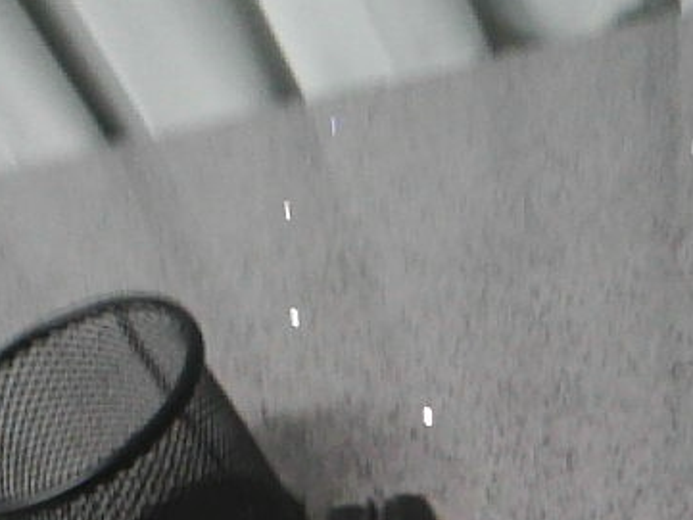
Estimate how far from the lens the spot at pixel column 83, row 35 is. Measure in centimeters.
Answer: About 67 cm.
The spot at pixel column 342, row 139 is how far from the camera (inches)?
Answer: Roughly 22 in from the viewpoint.
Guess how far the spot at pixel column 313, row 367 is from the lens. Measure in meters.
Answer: Around 0.41 m.
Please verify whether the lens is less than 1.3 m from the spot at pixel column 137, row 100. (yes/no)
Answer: yes
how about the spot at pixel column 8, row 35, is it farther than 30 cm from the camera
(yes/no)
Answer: yes
